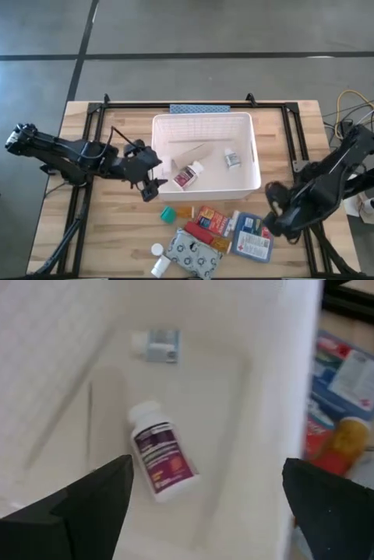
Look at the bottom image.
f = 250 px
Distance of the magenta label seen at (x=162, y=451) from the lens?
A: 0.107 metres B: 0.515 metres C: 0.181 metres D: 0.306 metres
D
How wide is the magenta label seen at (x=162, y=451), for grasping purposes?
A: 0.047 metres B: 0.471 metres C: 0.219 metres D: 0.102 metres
A
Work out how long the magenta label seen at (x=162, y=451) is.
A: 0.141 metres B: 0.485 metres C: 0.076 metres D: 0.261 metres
C
